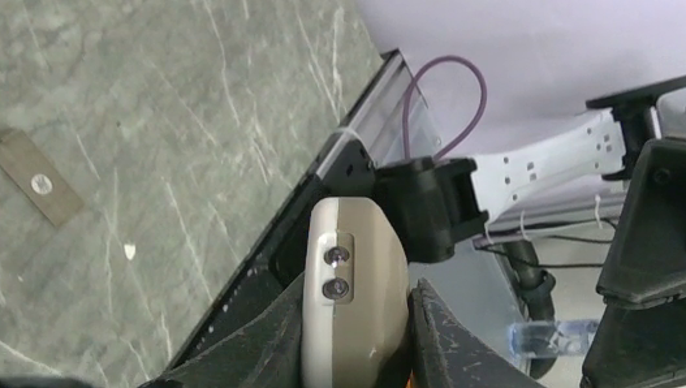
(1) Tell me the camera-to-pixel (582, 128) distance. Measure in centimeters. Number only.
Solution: 52.5
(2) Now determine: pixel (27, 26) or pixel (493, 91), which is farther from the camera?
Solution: pixel (493, 91)
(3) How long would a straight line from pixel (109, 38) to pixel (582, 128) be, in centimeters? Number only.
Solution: 40.9
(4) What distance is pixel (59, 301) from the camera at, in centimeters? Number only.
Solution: 33.7
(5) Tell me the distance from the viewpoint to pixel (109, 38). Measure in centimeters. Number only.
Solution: 40.0
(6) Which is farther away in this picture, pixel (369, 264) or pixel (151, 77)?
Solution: pixel (151, 77)
